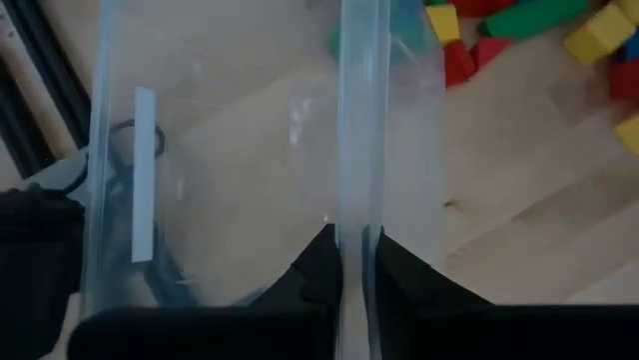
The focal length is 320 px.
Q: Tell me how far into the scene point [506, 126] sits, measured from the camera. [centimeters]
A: Approximately 28.6 cm.
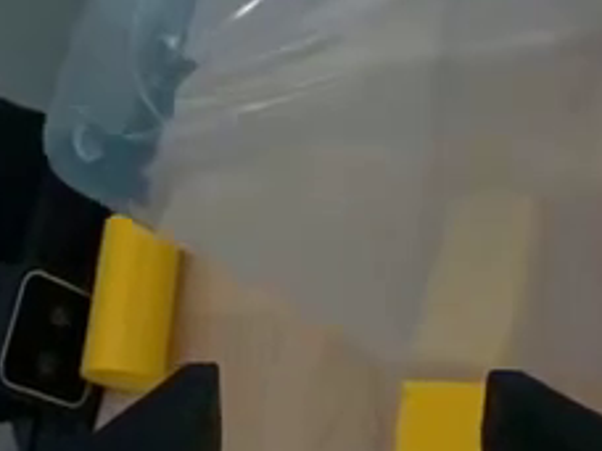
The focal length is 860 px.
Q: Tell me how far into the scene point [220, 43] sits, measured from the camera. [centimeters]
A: Approximately 37.2 cm.
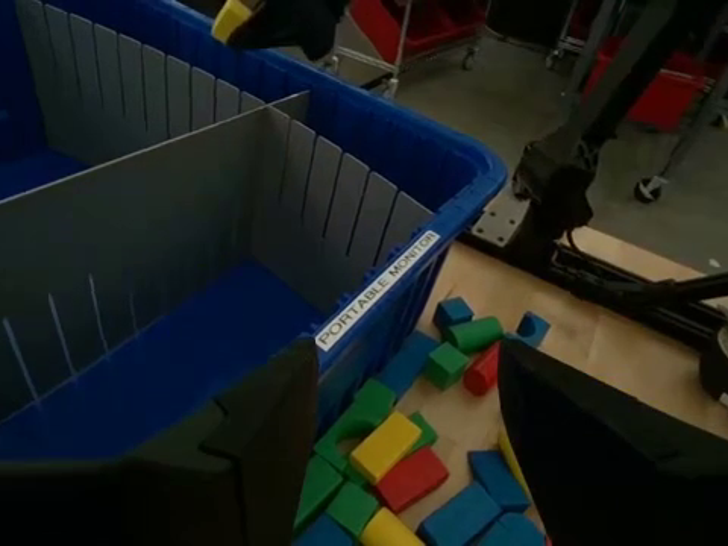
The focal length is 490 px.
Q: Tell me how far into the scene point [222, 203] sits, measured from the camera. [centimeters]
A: Approximately 47.0 cm.
